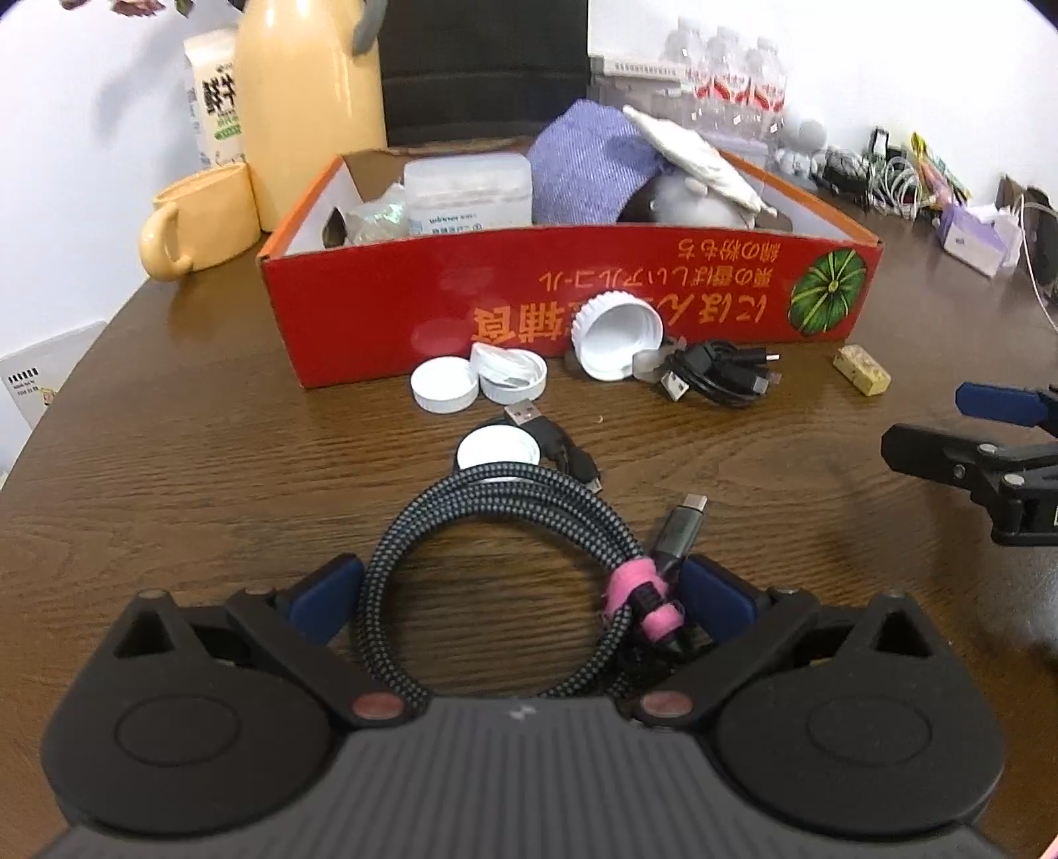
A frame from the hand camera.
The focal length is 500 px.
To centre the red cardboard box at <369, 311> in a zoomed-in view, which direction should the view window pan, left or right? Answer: left
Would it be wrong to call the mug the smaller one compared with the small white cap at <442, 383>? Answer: yes
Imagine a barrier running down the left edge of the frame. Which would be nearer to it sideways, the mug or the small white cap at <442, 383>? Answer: the mug
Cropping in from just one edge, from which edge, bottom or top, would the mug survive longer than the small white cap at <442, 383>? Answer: bottom
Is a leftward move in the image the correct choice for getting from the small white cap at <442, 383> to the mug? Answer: yes
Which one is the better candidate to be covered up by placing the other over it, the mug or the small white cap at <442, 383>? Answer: the small white cap
